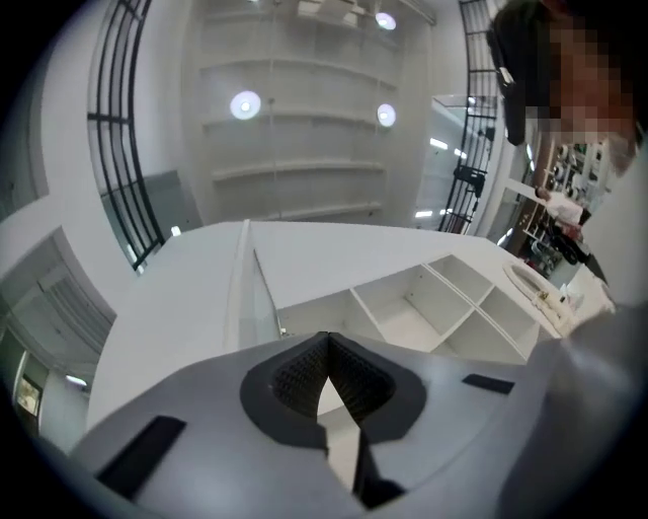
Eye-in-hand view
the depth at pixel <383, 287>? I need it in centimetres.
~63.0 centimetres.
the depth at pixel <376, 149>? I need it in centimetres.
~381.0 centimetres.
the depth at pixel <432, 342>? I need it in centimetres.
~57.1 centimetres.
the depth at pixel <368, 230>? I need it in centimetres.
~153.4 centimetres.
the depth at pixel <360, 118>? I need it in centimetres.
~319.1 centimetres.
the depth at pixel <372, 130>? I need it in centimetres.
~344.5 centimetres.
